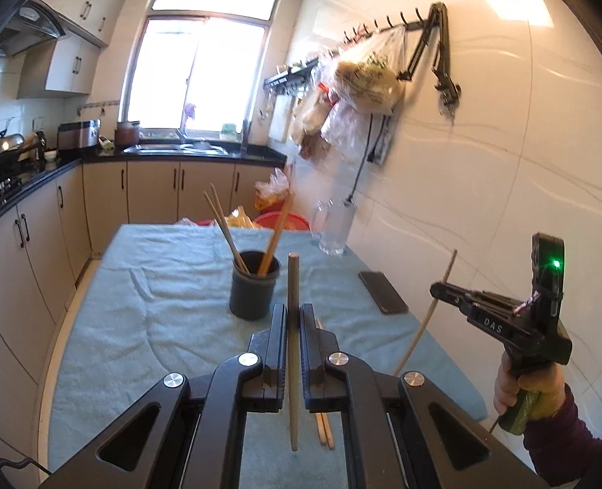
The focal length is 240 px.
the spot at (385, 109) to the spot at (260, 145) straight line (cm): 148.1
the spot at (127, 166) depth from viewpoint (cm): 119.7
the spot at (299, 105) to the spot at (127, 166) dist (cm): 114.6
